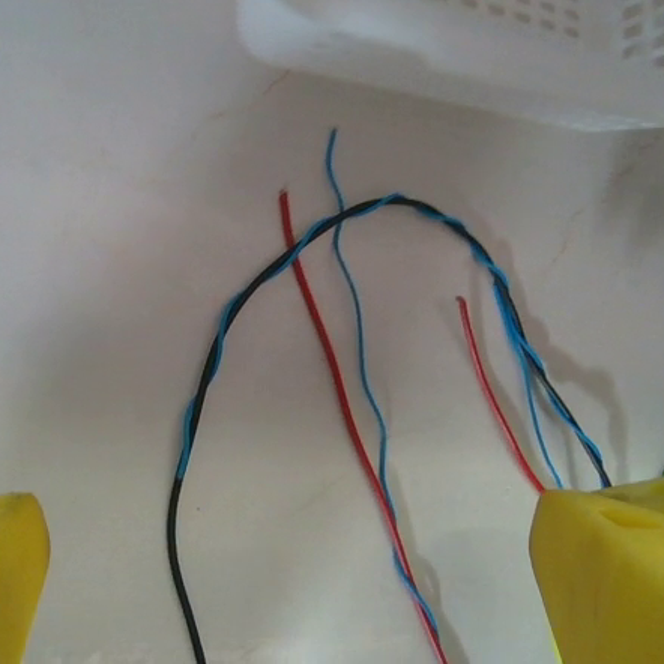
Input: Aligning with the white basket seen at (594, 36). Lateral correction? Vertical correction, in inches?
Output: right: 6.2 in, then up: 2.6 in
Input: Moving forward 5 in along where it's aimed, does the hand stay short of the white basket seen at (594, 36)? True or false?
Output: true
